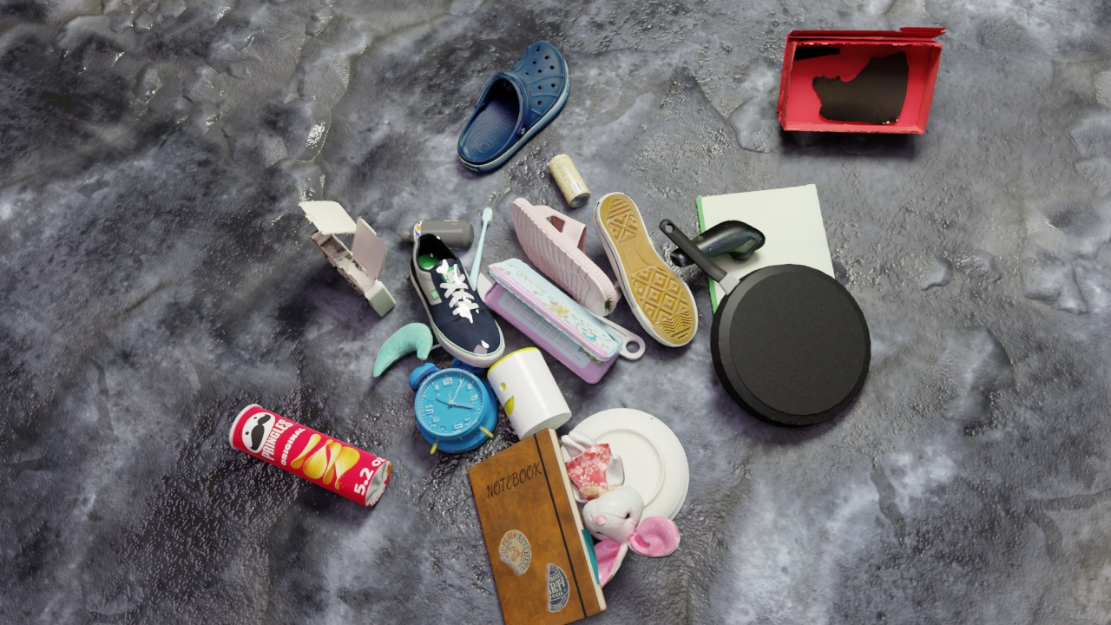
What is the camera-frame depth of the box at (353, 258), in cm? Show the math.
Opposite edges: (299, 203), (395, 304)
True span across the view: about 20.1 cm
Apparent span = sqrt((395 - 299)^2 + (304 - 203)^2) = 139 px
Focal length: about 800 px
Distance from the camera = focal length * true span / apparent span = 800 * 20.1 / 139 = 115.7 cm
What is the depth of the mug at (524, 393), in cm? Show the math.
Opposite edges: (516, 350), (555, 428)
True span across the view: about 12.2 cm
Apparent span = sqrt((555 - 516)^2 + (428 - 350)^2) = 87 px
Distance from the camera = focal length * true span / apparent span = 800 * 12.2 / 87 = 112.2 cm
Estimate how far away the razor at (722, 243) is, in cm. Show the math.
Opposite edges: (670, 252), (765, 241)
True span across the view: about 13.6 cm
Apparent span = sqrt((765 - 670)^2 + (252 - 241)^2) = 96 px
Distance from the camera = focal length * true span / apparent span = 800 * 13.6 / 96 = 113.3 cm
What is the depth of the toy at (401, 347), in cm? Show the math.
Opposite edges: (374, 360), (433, 339)
True span across the view: about 9.1 cm
Apparent span = sqrt((433 - 374)^2 + (360 - 339)^2) = 63 px
Distance from the camera = focal length * true span / apparent span = 800 * 9.1 / 63 = 115.6 cm
